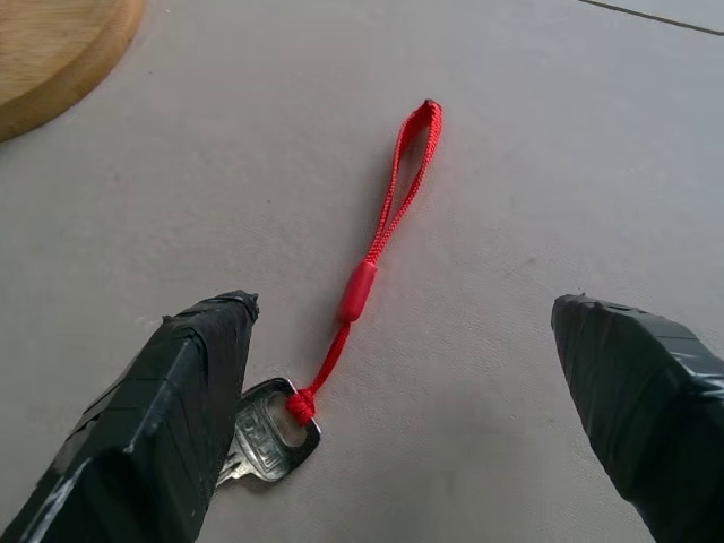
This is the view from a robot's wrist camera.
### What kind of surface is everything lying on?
A plain, light grey surface

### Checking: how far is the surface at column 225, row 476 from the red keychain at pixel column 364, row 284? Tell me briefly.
Roughly 0.061 m in a straight line.

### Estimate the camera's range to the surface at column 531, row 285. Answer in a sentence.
I'd estimate 0.129 m.

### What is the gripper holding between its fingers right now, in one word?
Nothing

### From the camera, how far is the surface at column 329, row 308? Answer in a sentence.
The depth is 0.130 m.

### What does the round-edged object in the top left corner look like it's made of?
It looks like it is made of light brown wood.

